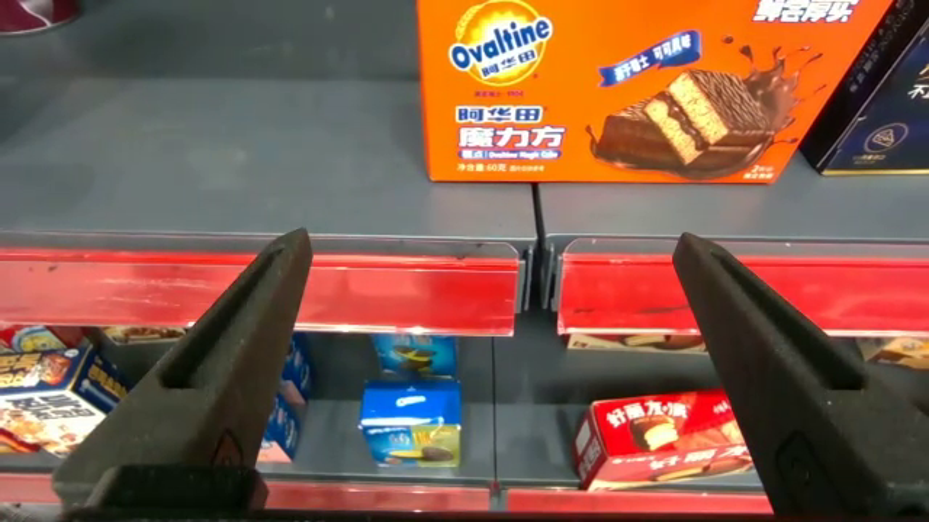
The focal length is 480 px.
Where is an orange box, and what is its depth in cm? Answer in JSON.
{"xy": [624, 87], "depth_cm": 19.6}
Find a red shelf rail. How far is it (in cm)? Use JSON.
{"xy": [363, 290], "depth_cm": 21.6}
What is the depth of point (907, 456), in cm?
6.6
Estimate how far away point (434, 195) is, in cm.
23.4
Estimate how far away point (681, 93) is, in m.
0.198
